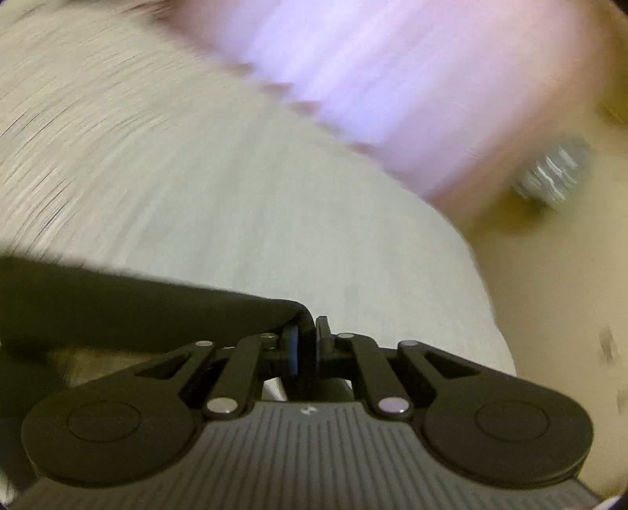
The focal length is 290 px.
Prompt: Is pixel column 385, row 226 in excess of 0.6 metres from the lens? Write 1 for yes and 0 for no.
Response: 1

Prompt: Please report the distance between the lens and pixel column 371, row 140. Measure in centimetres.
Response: Estimated at 148.7 centimetres.

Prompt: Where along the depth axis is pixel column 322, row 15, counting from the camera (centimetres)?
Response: Its depth is about 100.5 centimetres.

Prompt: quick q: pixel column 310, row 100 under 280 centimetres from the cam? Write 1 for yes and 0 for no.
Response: 1

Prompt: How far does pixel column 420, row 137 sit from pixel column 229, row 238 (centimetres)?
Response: ~144.1 centimetres

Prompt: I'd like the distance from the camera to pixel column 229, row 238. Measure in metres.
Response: The depth is 0.411 metres.

